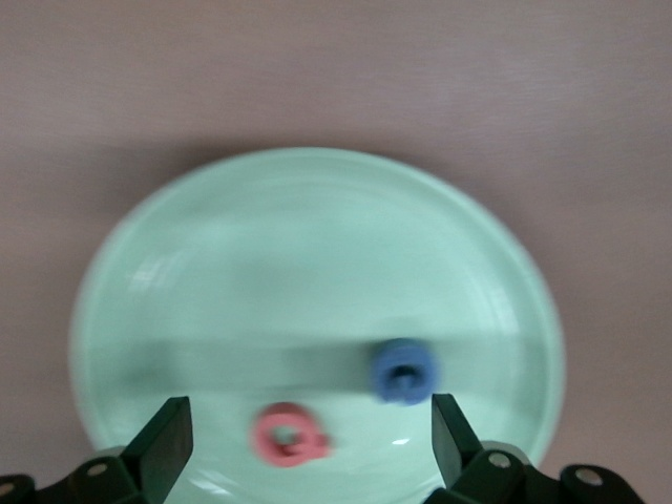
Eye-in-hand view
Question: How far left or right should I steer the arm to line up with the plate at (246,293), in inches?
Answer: Probably 1.2 inches to the left.

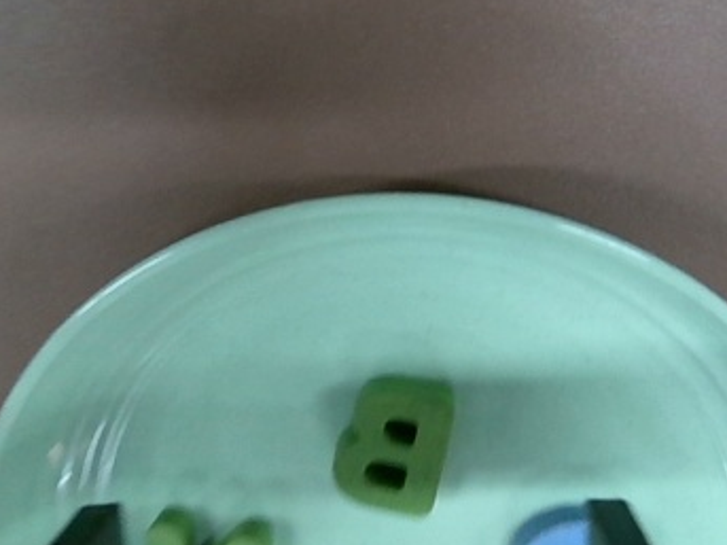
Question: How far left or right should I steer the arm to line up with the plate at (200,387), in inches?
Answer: Probably 1.5 inches to the left.

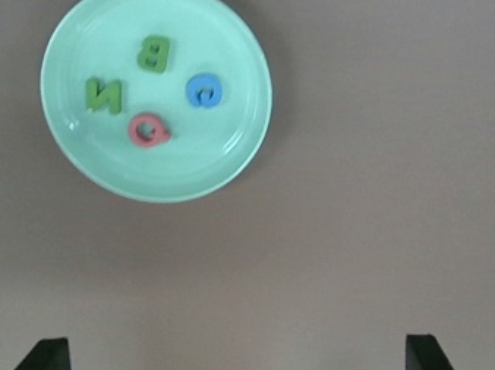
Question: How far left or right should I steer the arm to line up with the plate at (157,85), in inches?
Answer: Probably 3.6 inches to the left.

